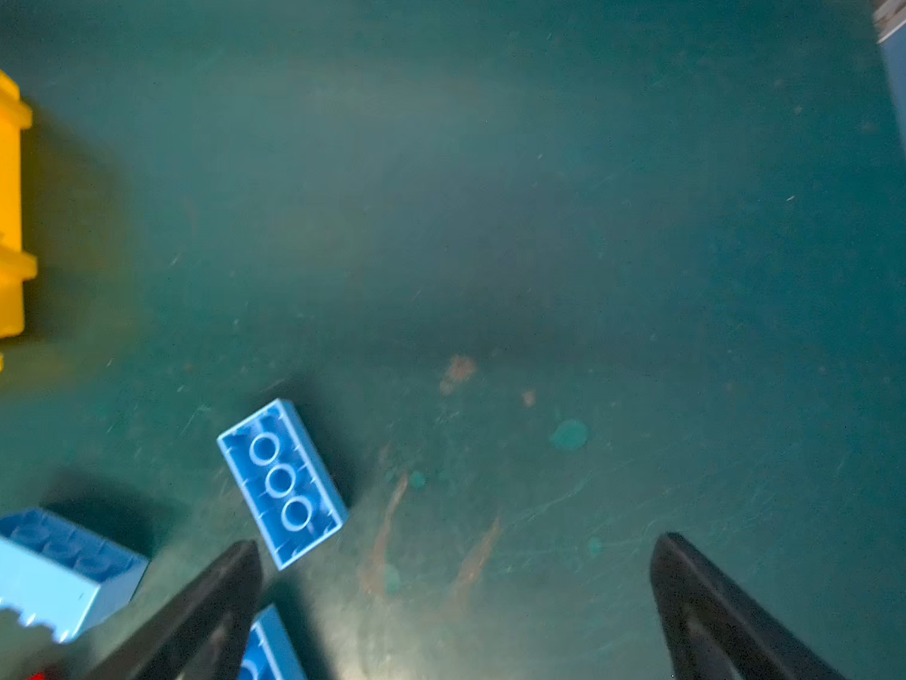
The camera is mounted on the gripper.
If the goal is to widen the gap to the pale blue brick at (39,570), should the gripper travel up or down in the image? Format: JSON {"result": "up"}
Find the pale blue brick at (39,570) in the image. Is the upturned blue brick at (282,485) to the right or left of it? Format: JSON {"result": "right"}
